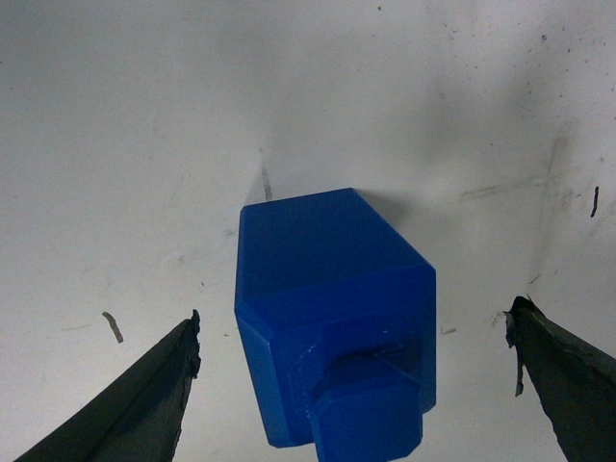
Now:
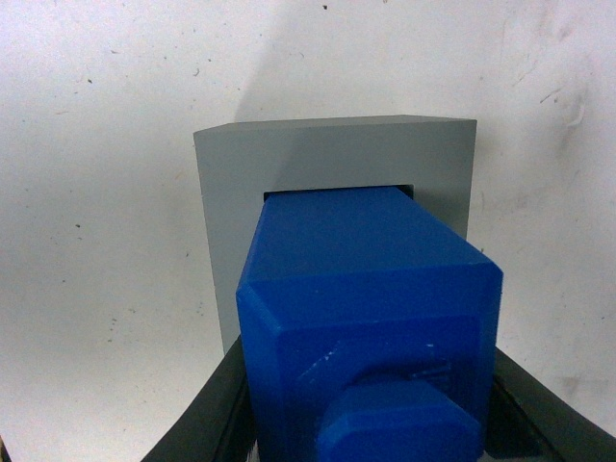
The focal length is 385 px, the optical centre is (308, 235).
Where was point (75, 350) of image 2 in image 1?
out of view
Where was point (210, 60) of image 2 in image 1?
out of view
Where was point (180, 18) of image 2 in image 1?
out of view
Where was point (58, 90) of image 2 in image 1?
out of view
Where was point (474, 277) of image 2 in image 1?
on the gripper
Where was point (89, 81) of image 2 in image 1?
out of view
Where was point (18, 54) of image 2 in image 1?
out of view
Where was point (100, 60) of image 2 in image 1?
out of view
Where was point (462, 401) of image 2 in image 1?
on the gripper
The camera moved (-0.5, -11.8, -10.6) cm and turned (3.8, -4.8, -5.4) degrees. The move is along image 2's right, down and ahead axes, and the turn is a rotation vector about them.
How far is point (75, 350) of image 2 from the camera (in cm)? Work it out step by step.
Match in image 1: out of view, so can't triangulate
Depth by eye ≈ 22.4 cm
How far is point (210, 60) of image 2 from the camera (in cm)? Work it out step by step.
Match in image 1: out of view, so can't triangulate
Depth by eye ≈ 18.3 cm
